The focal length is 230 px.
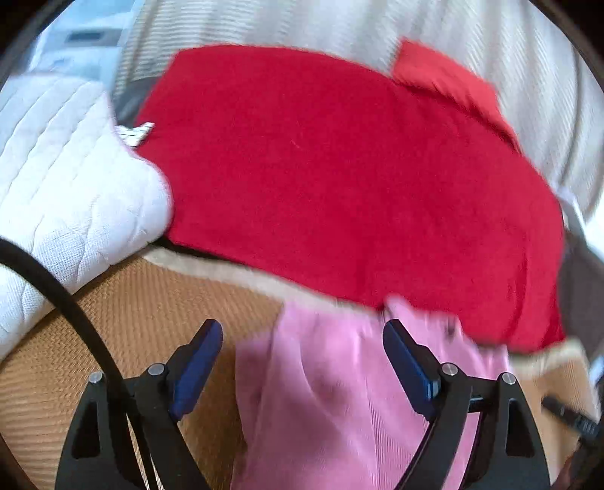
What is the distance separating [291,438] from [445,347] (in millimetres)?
246

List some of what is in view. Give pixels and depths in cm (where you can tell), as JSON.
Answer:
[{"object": "black cable", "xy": [57, 290]}, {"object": "large red cloth", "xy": [340, 181], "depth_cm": 40.1}, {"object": "woven tan mat", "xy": [151, 320], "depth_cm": 19.8}, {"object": "pink ribbed garment", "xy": [340, 396], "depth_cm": 19.4}]

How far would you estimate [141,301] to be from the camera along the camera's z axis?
0.700 feet

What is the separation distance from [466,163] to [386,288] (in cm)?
34.6

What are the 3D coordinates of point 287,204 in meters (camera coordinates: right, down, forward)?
(-0.025, -0.093, 0.394)

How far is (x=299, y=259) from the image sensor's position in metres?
0.382

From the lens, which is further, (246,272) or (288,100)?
(288,100)

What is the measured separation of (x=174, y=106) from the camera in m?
0.430

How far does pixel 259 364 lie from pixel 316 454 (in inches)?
3.91

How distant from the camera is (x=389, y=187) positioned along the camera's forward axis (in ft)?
1.311

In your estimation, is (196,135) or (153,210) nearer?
(153,210)

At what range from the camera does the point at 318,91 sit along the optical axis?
41.7 cm

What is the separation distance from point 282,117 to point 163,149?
27.1 centimetres

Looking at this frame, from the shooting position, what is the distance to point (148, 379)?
2.46 inches

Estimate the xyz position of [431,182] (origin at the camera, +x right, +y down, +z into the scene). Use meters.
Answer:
(0.263, -0.154, 0.397)

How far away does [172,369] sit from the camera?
0.072 m

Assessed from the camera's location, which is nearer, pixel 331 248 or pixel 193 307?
pixel 193 307

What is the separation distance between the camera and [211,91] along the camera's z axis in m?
0.427
